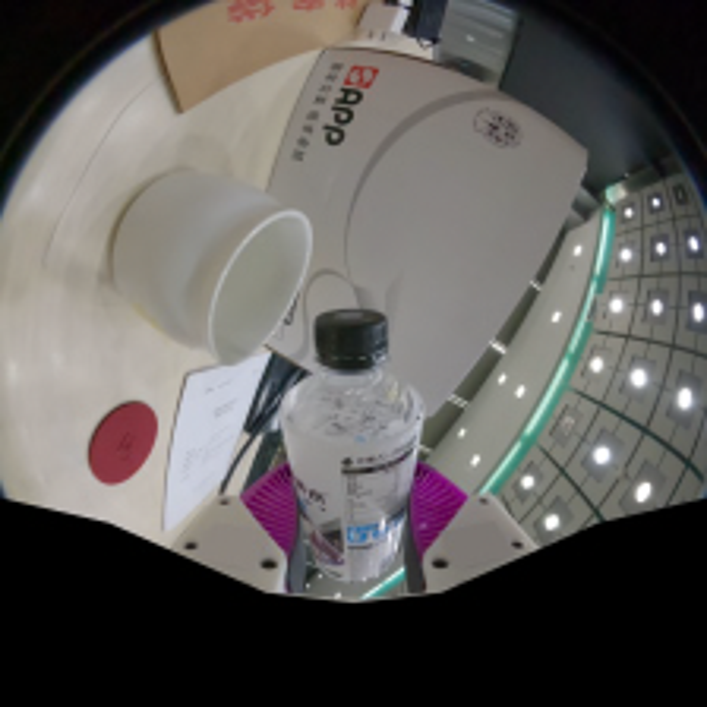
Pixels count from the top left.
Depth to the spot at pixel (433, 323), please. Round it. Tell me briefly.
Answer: Estimated at 0.2 m.
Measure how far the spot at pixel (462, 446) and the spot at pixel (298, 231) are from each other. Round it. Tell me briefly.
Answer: Close to 5.0 m.
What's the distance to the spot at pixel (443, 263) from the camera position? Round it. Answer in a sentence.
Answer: Its depth is about 0.2 m.
